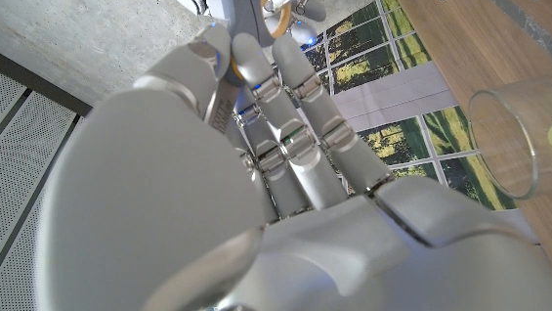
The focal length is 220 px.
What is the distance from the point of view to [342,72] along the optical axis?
0.740m

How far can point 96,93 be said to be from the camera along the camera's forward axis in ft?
3.805

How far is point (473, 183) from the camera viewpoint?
0.445 meters

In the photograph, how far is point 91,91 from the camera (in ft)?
3.773

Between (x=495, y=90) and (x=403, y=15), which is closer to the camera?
(x=495, y=90)

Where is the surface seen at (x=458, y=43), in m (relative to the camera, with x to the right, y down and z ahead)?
(0.362, -0.204, 0.437)

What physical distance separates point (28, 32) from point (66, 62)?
14.2 centimetres

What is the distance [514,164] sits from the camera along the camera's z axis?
20.8cm

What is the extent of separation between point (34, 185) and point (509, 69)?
1596mm

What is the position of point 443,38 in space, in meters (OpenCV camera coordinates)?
(0.377, -0.242, 0.498)

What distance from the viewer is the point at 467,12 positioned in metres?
0.382

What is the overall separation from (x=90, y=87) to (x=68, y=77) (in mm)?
90

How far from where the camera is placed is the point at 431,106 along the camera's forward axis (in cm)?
55.1

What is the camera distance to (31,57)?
1.003m

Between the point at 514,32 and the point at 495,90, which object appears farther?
the point at 514,32

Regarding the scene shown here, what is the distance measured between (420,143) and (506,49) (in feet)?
0.777

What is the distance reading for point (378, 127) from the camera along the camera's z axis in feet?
1.943

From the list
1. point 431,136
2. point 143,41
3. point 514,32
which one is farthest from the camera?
point 143,41

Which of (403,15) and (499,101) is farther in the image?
(403,15)

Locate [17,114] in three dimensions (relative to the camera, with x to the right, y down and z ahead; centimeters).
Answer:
(-119.5, -17.2, 99.0)

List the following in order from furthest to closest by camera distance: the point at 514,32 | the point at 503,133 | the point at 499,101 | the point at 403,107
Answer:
1. the point at 403,107
2. the point at 514,32
3. the point at 503,133
4. the point at 499,101

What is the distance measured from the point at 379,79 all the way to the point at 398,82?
0.174 ft

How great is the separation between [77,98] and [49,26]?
1.246ft
